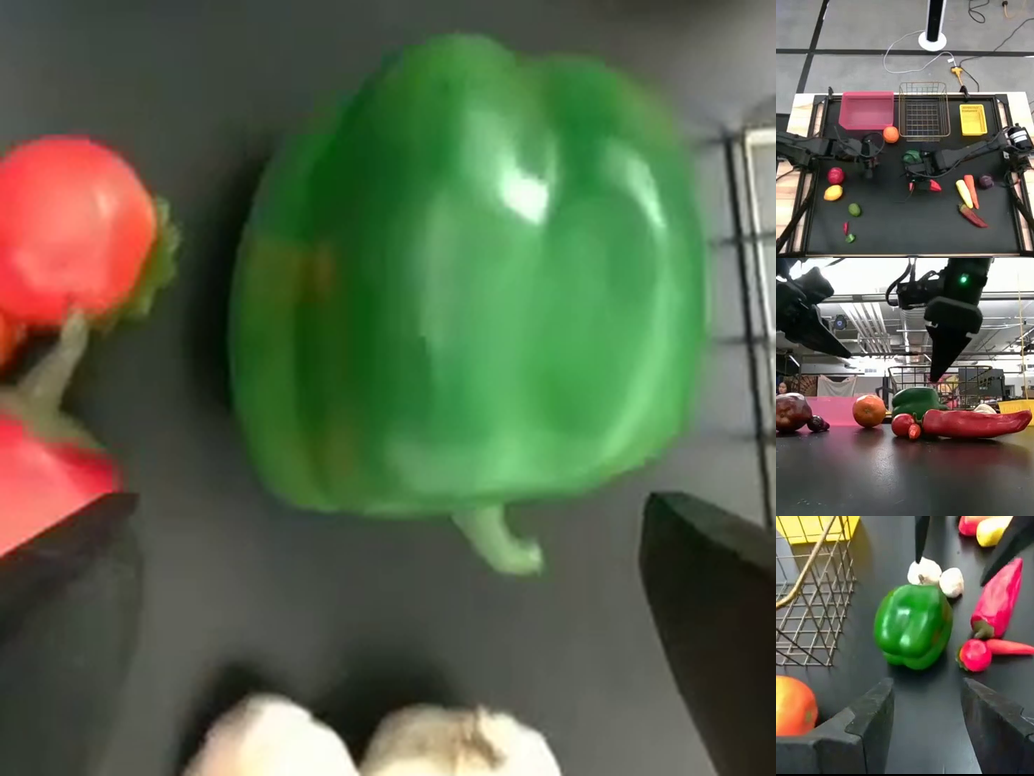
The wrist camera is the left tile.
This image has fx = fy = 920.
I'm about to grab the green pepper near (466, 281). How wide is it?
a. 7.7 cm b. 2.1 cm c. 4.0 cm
a. 7.7 cm
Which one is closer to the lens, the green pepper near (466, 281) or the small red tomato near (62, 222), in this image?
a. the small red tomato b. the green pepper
b. the green pepper
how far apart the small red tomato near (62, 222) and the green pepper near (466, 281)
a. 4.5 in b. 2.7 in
b. 2.7 in
